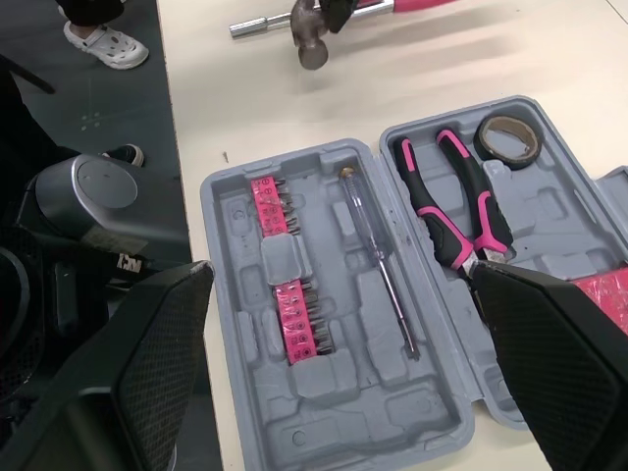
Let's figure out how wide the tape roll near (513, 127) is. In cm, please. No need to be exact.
4 cm

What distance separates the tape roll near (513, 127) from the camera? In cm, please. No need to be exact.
27 cm

